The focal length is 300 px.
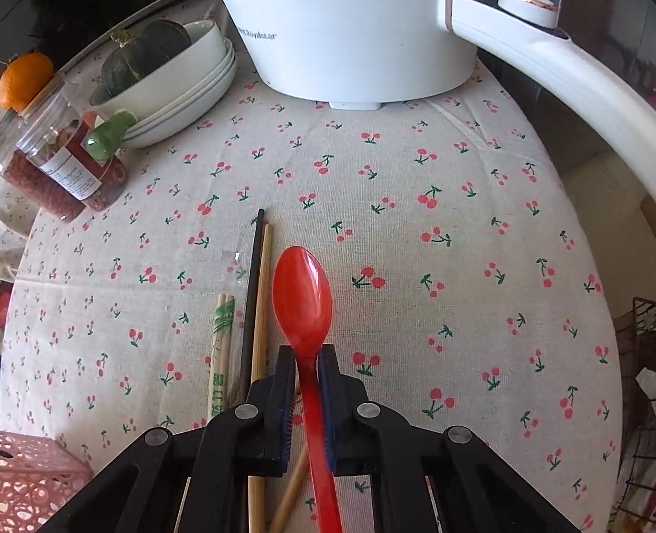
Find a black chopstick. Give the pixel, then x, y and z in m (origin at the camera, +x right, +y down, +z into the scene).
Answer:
(254, 277), at (-0.041, 0.006, 0.162)

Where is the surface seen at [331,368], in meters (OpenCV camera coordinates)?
(0.001, 0.035, 0.098)

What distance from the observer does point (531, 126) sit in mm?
187

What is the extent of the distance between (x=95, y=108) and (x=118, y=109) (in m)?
0.028

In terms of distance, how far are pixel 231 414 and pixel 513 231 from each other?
0.175 meters

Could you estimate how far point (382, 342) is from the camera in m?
0.142

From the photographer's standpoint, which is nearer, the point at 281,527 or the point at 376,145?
the point at 281,527

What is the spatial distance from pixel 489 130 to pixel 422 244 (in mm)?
123

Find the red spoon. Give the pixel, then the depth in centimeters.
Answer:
[303,302], 12.4 centimeters

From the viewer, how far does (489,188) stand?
168mm

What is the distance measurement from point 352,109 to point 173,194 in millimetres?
158

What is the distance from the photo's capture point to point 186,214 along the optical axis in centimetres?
19.5

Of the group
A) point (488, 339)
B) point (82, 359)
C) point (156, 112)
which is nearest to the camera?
point (488, 339)

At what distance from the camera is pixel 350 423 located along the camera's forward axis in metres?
0.073

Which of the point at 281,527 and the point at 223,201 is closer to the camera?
the point at 281,527

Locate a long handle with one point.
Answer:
(569, 67)

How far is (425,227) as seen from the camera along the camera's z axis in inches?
6.45

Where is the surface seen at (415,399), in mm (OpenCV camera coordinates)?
(43, 63, 127)

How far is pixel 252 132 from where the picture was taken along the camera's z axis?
221mm

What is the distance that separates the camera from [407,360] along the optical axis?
136mm
